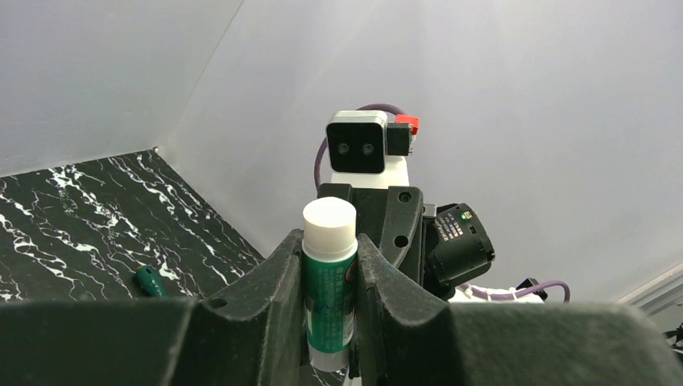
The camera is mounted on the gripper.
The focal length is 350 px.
The range from the camera to pixel 564,51 is 0.588 m.
The distance from pixel 598,251 to pixel 320,94 is 0.654 m.
In the depth comparison of pixel 545,26 and pixel 527,223, the closer one is pixel 545,26.
The distance from the camera to pixel 523,366 is 0.030 m.
Along the camera's viewing axis, pixel 178,222 is 0.759 m out.
Going straight from pixel 545,26 to pixel 527,223 covers 0.371 m.
